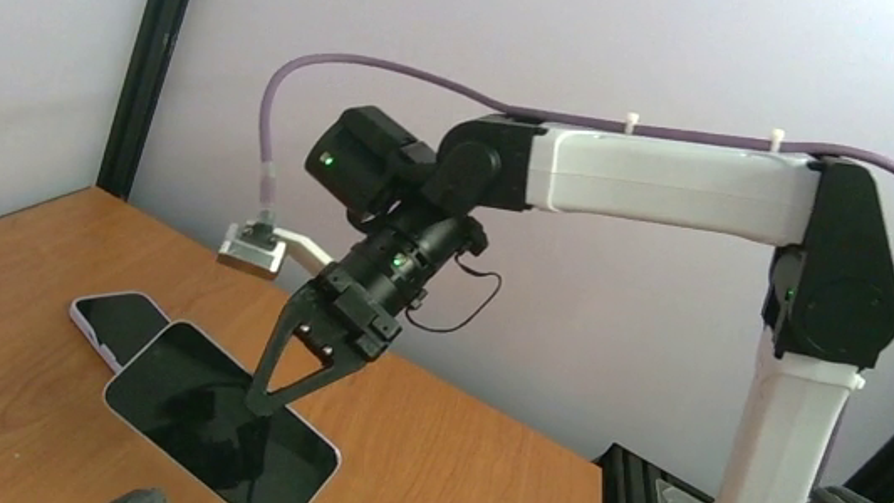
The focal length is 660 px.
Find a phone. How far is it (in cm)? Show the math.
Location: (180, 393)
Endpoints: (137, 354), (309, 502)
Size in pixels = √((309 − 137)² + (502 − 354)²) = 227 px
Physical size ≈ 14.5 cm
Depth = focal length × physical size ÷ size in pixels = 660 × 14.5 ÷ 227 = 42.2 cm
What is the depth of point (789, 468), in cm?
45.2
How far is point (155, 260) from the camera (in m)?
0.717
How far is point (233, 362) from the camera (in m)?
0.437
